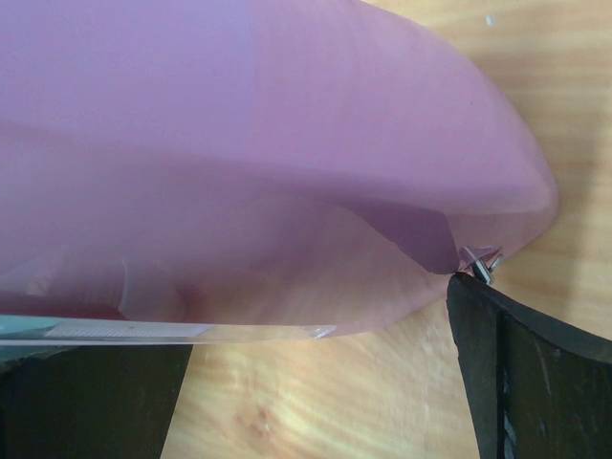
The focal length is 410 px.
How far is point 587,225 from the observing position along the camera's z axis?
155mm

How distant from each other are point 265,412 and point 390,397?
82 mm

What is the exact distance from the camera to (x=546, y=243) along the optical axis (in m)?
0.16

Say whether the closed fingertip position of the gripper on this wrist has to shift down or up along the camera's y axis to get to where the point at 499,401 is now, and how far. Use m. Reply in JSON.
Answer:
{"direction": "down", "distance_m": 0.024}

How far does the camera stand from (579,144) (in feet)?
0.52

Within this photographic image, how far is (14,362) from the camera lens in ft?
0.23

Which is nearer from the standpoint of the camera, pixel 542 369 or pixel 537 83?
pixel 542 369

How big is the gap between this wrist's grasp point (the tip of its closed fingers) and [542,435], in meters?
0.09

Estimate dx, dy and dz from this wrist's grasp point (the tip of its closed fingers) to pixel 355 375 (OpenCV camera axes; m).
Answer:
(0.019, 0.059, 0.062)

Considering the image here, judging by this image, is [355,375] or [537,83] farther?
[355,375]

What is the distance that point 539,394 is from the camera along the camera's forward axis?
0.248 feet

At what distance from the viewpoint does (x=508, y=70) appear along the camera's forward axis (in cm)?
17.2

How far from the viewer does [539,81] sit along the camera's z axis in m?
0.17

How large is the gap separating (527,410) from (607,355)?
0.070 feet

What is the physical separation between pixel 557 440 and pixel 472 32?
172 millimetres

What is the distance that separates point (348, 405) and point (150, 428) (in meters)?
0.12

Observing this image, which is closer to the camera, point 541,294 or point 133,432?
point 133,432

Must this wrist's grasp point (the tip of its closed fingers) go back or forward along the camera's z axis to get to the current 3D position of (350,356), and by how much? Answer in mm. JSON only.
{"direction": "forward", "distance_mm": 64}

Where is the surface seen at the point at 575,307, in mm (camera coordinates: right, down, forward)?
(110, 32, 158)

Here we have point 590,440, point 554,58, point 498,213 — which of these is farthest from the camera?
point 554,58

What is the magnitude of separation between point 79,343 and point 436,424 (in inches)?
6.40

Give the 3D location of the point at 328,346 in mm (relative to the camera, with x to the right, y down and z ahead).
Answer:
(12, 63, 220)

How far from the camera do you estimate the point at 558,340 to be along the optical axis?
0.08m

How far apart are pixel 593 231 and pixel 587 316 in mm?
34

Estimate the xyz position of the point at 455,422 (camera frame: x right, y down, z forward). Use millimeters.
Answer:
(69, 89, 184)

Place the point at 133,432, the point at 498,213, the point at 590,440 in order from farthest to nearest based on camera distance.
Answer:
the point at 498,213 > the point at 133,432 > the point at 590,440

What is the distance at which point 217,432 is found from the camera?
0.865ft
